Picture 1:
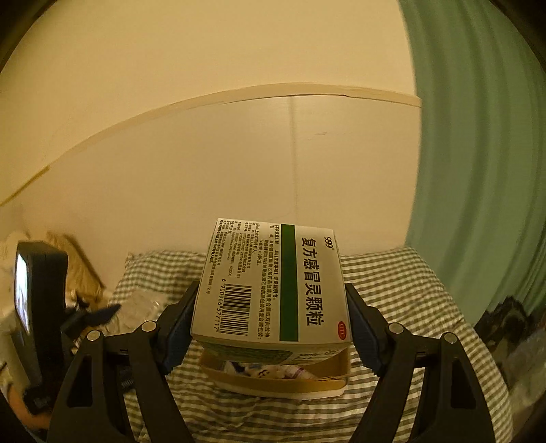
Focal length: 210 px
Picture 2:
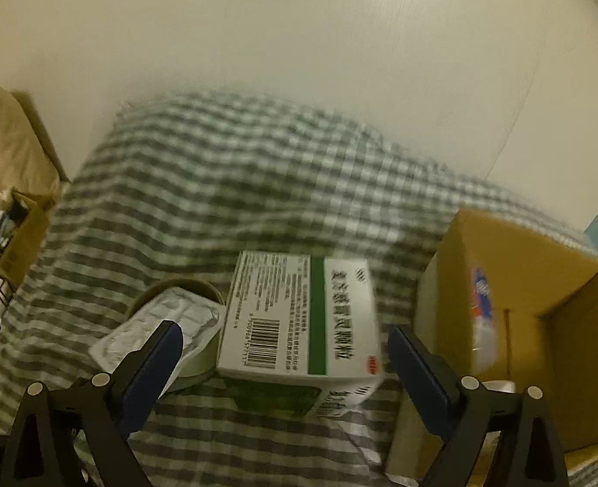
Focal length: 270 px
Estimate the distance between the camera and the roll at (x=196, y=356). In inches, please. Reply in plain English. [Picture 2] The depth of the roll at (x=196, y=356) is 6 in.
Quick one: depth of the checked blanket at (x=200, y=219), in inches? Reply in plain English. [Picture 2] Relative to the camera, the checked blanket at (x=200, y=219) sits at a depth of 9 in.
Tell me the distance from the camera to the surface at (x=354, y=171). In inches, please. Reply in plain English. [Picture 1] The surface at (x=354, y=171) sits 18 in from the camera.
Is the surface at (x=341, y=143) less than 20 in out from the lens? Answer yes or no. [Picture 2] Yes
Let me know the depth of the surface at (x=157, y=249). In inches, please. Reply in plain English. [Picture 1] The distance from the camera to the surface at (x=157, y=249) is 23 in.
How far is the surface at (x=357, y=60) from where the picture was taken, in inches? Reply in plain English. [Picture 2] The camera sees the surface at (x=357, y=60) at a depth of 10 in.
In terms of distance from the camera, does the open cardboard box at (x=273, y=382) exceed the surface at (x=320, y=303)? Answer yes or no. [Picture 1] Yes
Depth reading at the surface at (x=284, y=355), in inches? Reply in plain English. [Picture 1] The surface at (x=284, y=355) lies at roughly 4 in from the camera.
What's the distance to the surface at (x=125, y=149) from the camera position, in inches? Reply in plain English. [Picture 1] The distance between the camera and the surface at (x=125, y=149) comes out to 17 in.
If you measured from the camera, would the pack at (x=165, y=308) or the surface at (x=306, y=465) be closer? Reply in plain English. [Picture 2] Measured from the camera, the closer of the pack at (x=165, y=308) and the surface at (x=306, y=465) is the surface at (x=306, y=465).
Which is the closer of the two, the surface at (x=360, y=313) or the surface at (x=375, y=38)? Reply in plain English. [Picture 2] Between the surface at (x=360, y=313) and the surface at (x=375, y=38), the one that comes first in depth is the surface at (x=360, y=313).
